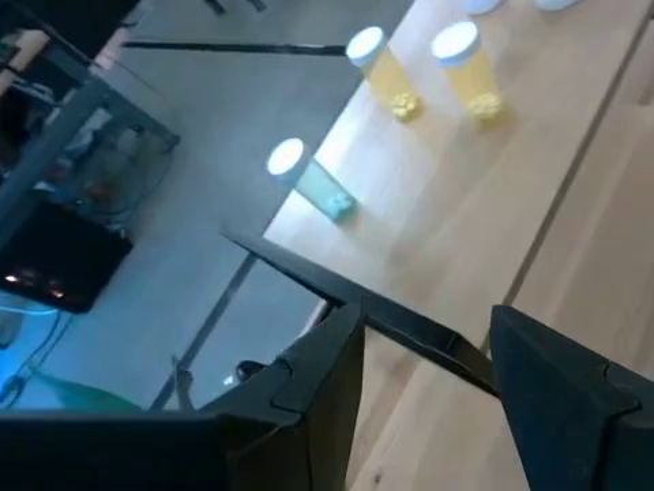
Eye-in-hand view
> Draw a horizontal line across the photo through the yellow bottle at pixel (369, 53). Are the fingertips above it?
no
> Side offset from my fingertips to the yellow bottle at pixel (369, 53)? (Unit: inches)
left: 1.0 inches
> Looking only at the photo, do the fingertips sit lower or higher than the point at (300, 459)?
higher
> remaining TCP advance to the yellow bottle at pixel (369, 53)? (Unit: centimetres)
~20.0 centimetres
